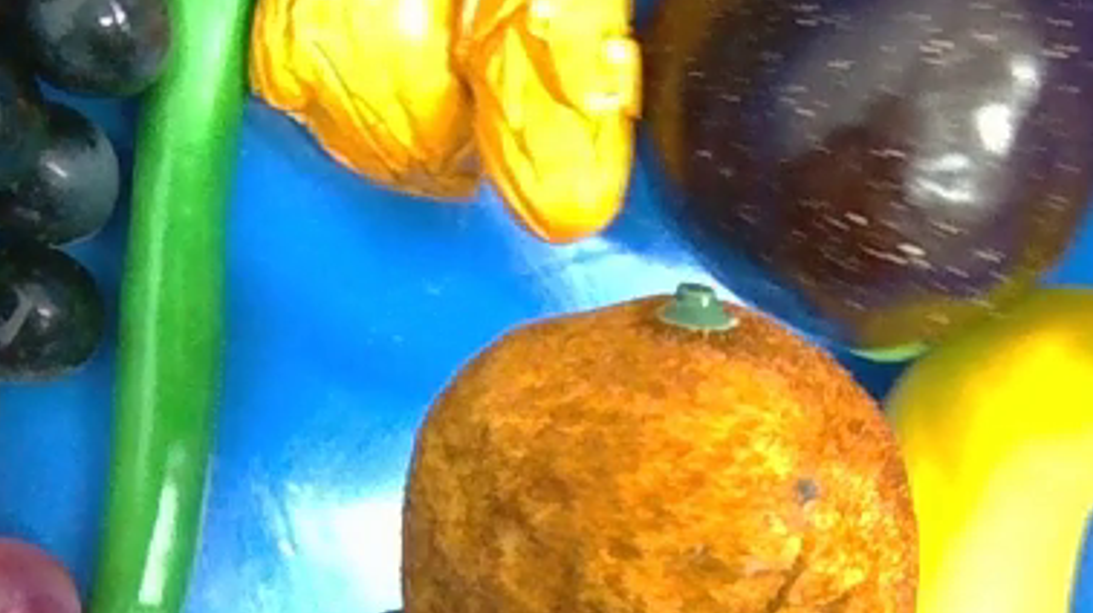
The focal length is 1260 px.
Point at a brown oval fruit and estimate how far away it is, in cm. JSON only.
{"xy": [657, 562], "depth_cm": 10.6}
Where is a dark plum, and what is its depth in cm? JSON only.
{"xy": [889, 18], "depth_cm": 13.7}
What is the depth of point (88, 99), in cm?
15.9
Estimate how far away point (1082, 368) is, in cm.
16.6
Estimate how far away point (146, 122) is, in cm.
15.9
